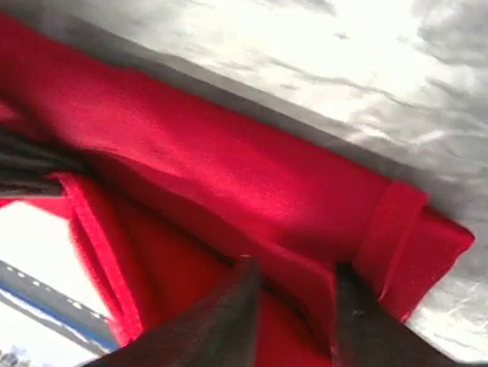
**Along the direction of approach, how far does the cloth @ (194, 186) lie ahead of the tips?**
2.0 centimetres ahead.

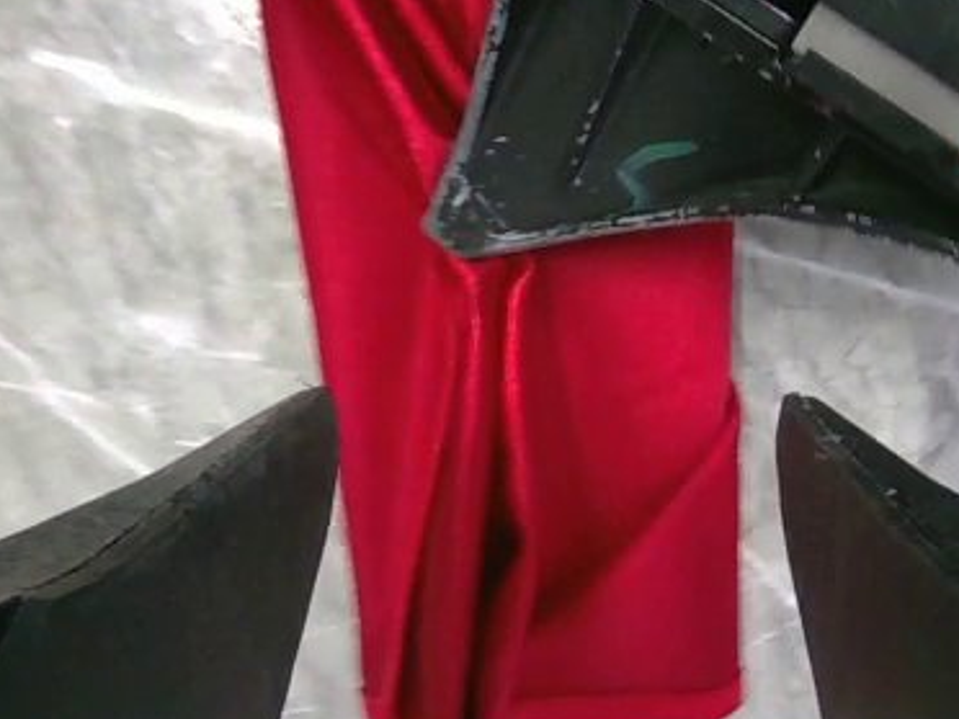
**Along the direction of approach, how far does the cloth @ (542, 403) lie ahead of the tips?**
4.6 centimetres ahead.

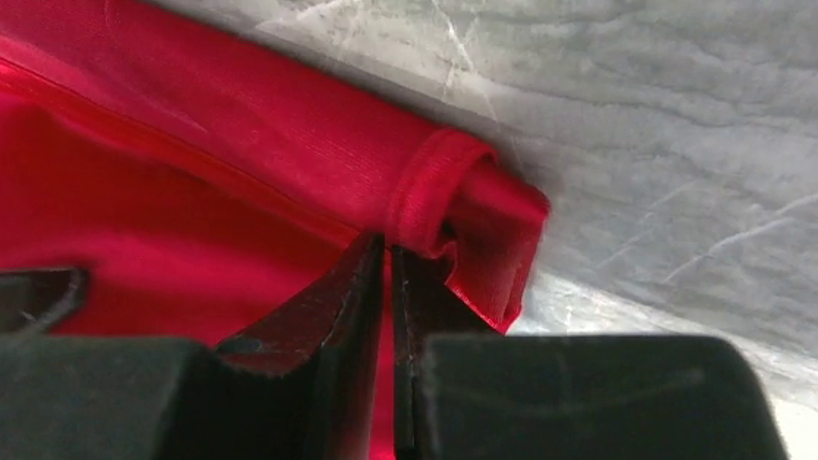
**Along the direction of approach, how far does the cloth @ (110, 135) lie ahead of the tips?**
2.6 centimetres ahead.

